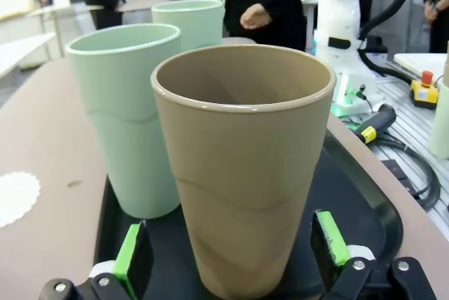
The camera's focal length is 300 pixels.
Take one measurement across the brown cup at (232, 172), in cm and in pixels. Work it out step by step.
Actual span ≈ 7.0 cm
Endpoints: (177, 186), (320, 151)
Apparent span = √((320 − 177)² + (186 − 151)²) = 147 px
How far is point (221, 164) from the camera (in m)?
0.117
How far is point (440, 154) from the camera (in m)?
0.525
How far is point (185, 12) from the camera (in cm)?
31.3
